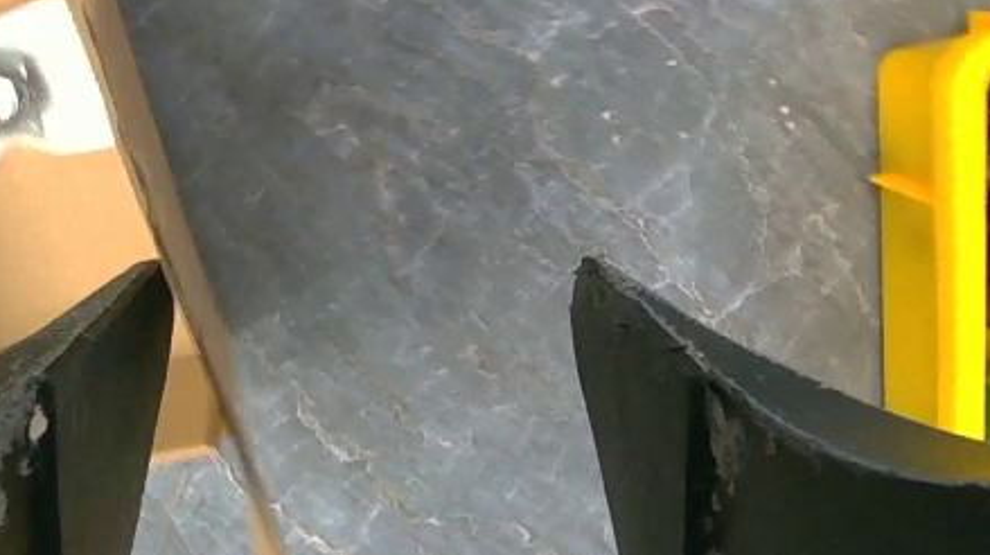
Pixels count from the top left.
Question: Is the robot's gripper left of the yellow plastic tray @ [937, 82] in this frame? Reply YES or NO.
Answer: YES

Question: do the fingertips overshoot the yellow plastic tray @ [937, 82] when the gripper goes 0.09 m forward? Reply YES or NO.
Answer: NO

